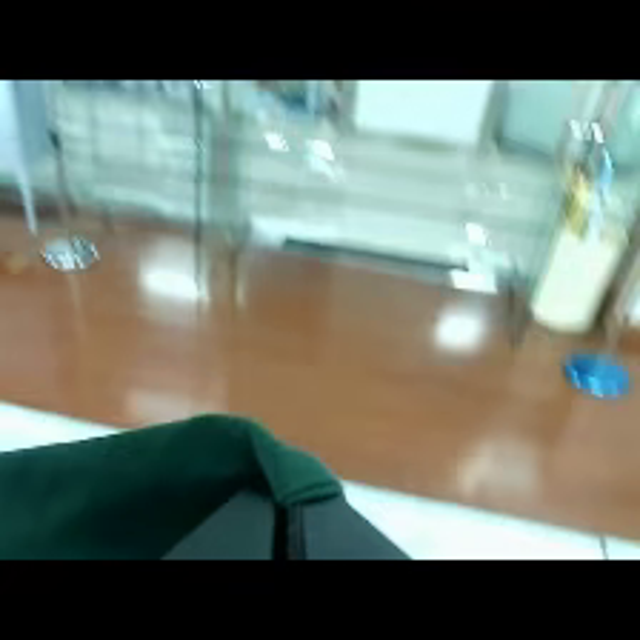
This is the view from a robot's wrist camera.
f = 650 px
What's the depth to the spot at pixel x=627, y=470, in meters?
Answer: 1.103
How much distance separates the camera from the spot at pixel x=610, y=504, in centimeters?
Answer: 102.6
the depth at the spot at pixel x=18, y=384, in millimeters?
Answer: 1183
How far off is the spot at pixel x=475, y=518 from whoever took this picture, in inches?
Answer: 37.2
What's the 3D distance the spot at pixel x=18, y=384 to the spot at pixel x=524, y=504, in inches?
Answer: 34.7
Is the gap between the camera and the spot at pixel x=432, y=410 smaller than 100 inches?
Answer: yes
